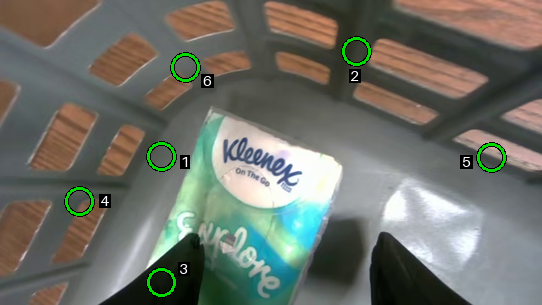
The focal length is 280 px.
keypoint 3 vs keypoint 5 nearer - keypoint 3
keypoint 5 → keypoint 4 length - 14.4 centimeters
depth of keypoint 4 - 9.7 centimeters
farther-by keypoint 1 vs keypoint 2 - 4.8 centimeters
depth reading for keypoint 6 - 9.7 centimeters
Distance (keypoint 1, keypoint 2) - 8.9 centimeters
